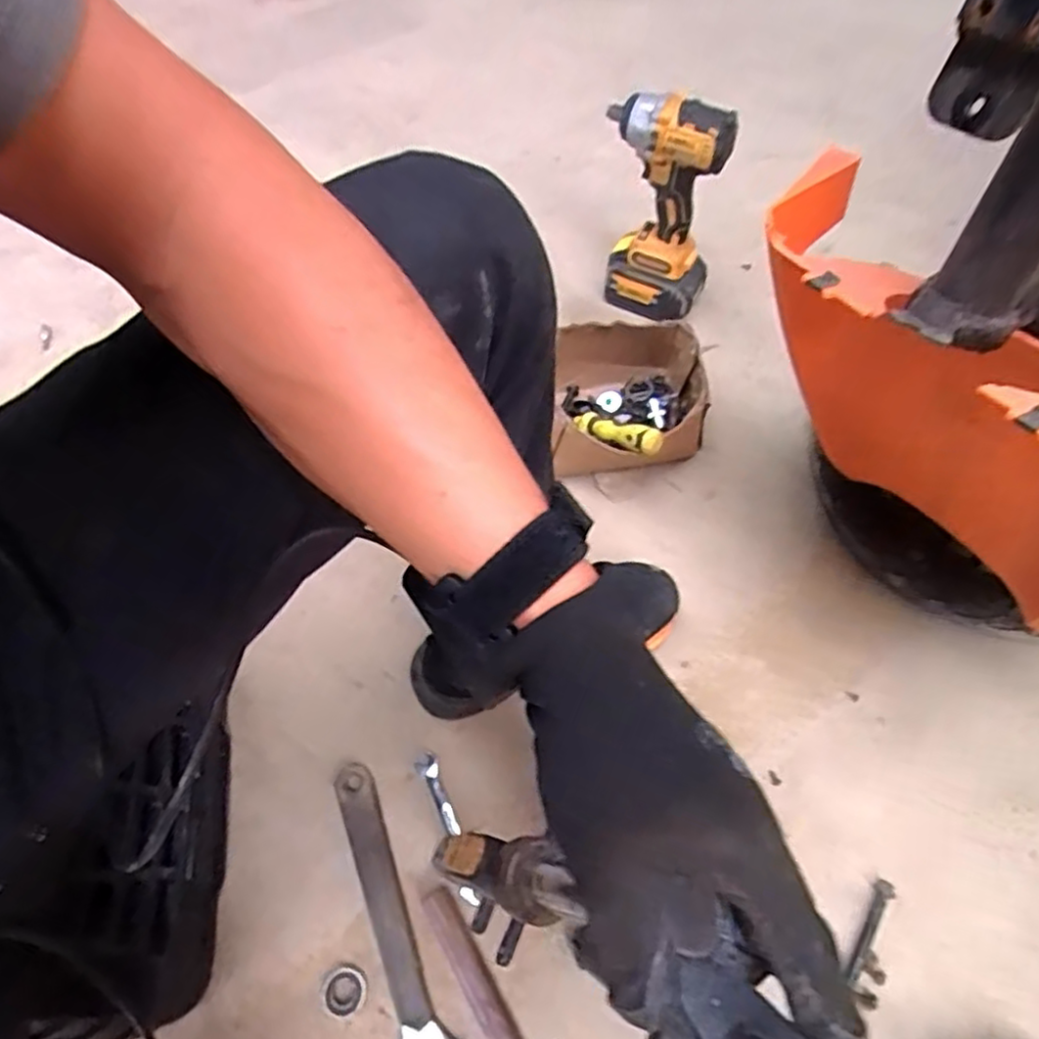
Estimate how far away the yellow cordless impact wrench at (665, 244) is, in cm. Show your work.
Edge pixels: (672, 93), (669, 320)
Real size across the view ~ 28.0 cm
Apparent size = sqrt((672 - 669)**2 + (320 - 93)**2) = 227 px
Focal length ~ 690 px
Distance = focal length * real size / apparent size = 690 * 28.0 / 227 = 85.1 cm
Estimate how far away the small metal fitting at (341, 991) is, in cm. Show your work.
Edge pixels: (343, 963), (343, 1018)
Real size across the view ~ 4.5 cm
Apparent size = 1018 - 963 = 55 px
Distance = focal length * real size / apparent size = 690 * 4.5 / 55 = 56.5 cm
